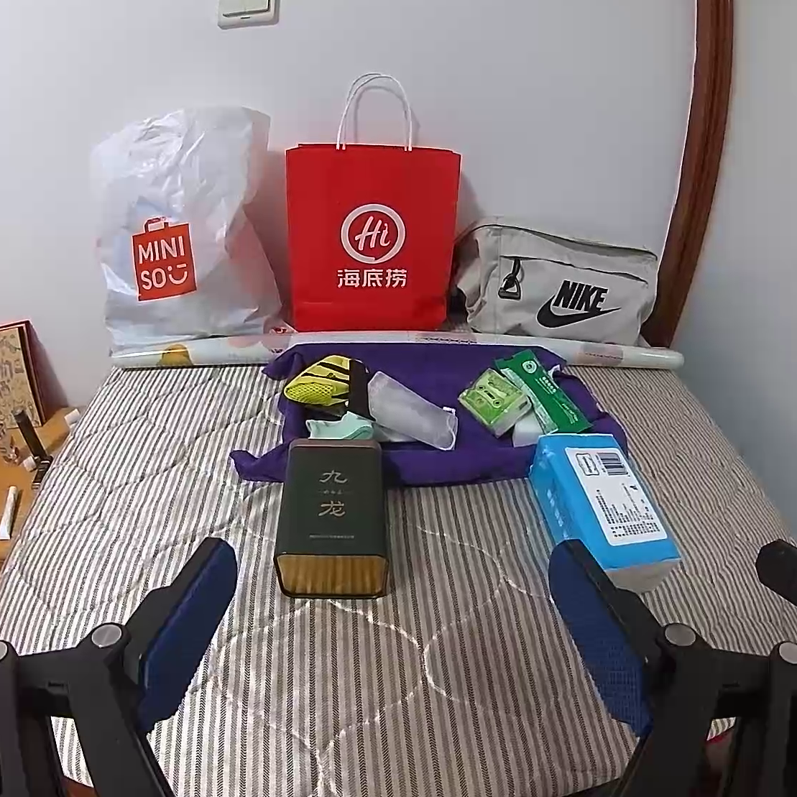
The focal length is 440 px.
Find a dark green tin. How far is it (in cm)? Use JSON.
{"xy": [334, 519], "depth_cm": 30.7}
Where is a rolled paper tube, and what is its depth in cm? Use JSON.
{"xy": [616, 357], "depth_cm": 61.5}
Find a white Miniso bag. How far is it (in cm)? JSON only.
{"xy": [171, 242], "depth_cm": 45.6}
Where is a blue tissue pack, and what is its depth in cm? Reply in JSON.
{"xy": [606, 508], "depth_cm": 33.1}
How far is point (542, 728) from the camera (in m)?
0.24
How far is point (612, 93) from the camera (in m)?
0.52
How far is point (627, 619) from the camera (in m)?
0.08
